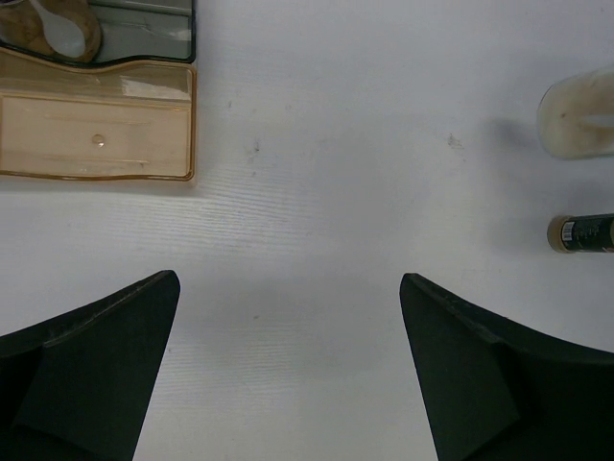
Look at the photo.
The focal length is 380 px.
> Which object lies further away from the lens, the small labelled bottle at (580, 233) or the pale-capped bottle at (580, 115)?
the small labelled bottle
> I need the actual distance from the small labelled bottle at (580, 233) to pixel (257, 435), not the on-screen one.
13.7 inches
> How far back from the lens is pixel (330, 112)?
13.4 inches
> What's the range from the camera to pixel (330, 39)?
13.5 inches
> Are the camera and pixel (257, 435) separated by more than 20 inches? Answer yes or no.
no
